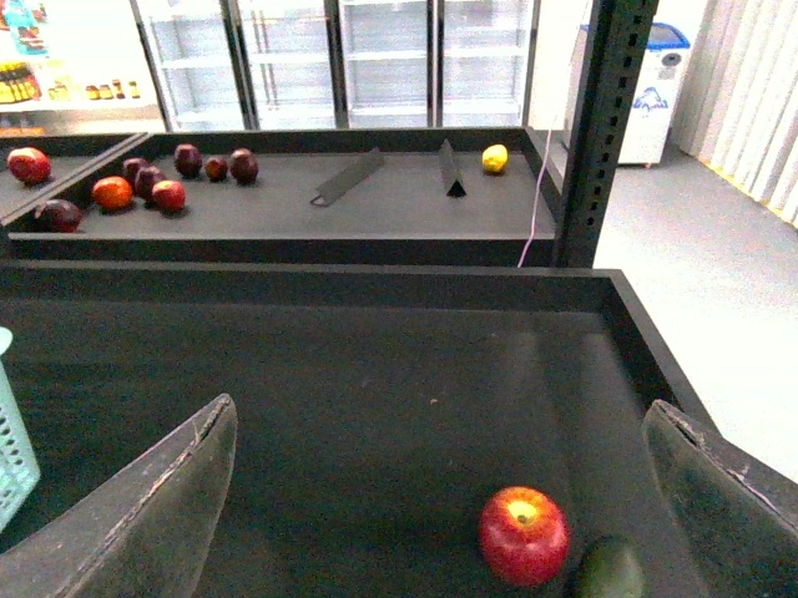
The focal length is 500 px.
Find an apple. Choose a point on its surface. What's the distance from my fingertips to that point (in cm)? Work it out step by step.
Where the fingertips would meet: pixel (438, 416), depth ≈ 10.0 cm
Apple: pixel (524, 535), depth ≈ 43.1 cm
Forward = object depth - fingertip depth = 43.1 - 10.0 = 33.1 cm
Right of the fingertips ≈ 10.1 cm
Down from the fingertips ≈ 17.9 cm
Distance = √(forward² + right² + down²) = √(33.1² + 10.1² + 17.9²) = 39.0 cm
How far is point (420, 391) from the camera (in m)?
0.67
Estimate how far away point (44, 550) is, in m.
0.06
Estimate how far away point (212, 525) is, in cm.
8.8
